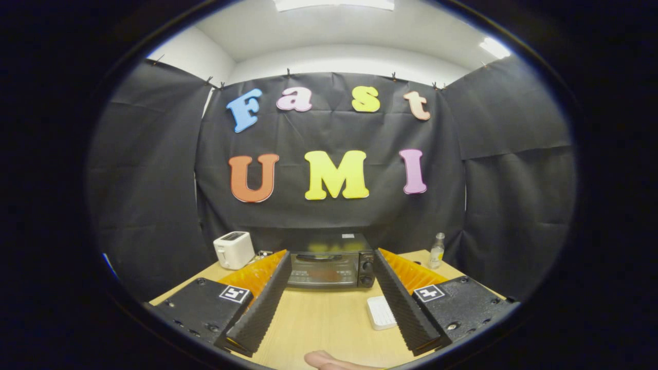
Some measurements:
depth at point [393, 139] (centimeters): 94.2
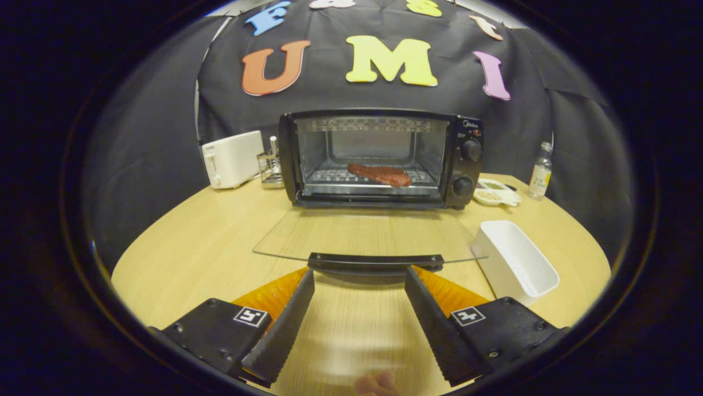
depth at the small metal rack seen at [269, 169] (centimeters): 52.3
